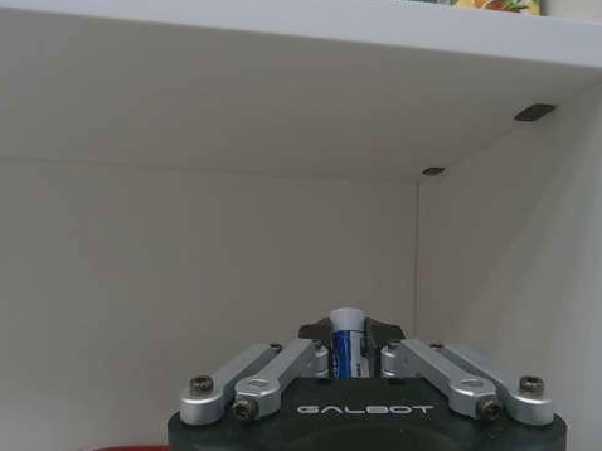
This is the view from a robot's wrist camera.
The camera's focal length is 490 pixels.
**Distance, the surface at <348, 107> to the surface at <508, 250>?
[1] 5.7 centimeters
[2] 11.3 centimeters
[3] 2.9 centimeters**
[2] 11.3 centimeters

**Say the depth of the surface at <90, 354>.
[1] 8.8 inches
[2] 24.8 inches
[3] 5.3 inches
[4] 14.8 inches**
[4] 14.8 inches

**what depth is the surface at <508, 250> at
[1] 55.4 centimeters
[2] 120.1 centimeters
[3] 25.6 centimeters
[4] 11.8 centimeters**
[3] 25.6 centimeters

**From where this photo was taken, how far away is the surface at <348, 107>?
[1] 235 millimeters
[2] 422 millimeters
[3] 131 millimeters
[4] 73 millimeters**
[1] 235 millimeters

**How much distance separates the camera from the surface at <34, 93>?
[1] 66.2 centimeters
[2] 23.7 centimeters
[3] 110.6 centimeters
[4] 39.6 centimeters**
[2] 23.7 centimeters

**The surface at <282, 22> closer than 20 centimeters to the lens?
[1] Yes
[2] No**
[1] Yes

